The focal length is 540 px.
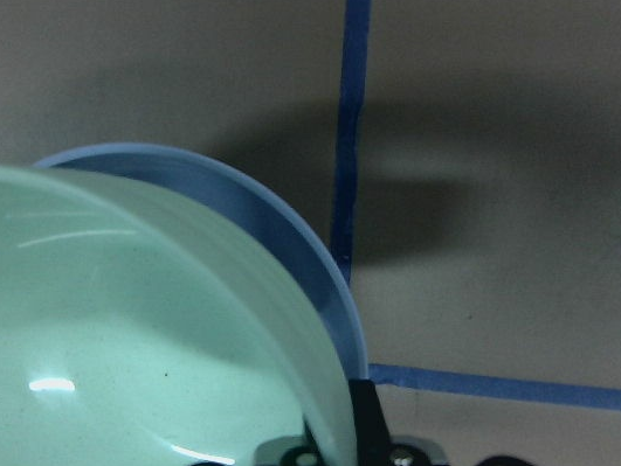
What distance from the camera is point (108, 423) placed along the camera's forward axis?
0.192 meters

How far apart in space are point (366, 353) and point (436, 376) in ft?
0.120

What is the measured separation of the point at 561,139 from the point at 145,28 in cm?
18.0

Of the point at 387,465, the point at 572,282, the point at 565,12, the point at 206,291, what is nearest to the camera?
the point at 387,465

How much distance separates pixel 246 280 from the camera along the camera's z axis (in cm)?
13.2

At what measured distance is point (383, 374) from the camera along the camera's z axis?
0.250 meters

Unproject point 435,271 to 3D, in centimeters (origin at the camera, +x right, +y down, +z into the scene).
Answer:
(5.4, 1.7, 23.9)

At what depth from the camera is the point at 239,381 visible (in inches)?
7.30

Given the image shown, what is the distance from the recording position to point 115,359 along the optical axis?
19.0 cm

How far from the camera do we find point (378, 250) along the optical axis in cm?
23.9

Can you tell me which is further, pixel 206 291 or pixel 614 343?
pixel 614 343

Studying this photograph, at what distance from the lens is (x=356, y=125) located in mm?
229

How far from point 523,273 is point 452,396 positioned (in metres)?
0.064

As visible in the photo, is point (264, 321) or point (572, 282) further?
point (572, 282)

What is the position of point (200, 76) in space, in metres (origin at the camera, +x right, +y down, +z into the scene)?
(-0.047, -0.068, 0.231)

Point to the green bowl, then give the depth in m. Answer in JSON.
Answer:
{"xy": [95, 334], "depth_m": 0.187}

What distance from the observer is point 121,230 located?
0.567 feet

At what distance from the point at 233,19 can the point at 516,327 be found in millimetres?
180
